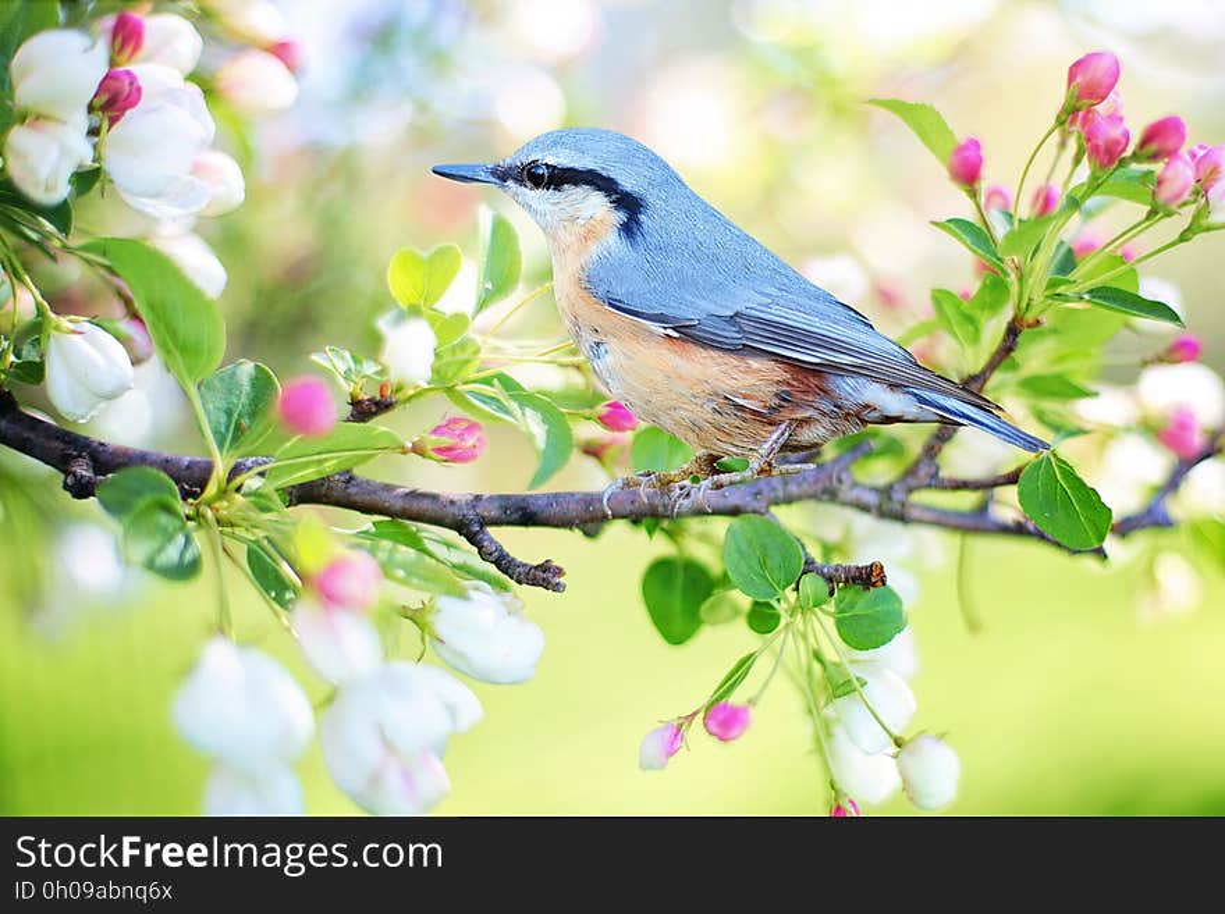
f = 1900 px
Which of the surface at (343, 756) and the bird at (709, 316) is at the front, depth-wise?
surface at (343, 756)
Which of the white flower bud at (394, 736) and the surface at (525, 13) is at the front, depth-wise?
white flower bud at (394, 736)
What's the camera's distance to the surface at (450, 96), in millimeters?
563
How much distance separates the camera from the surface at (113, 661), in millimeters?
498
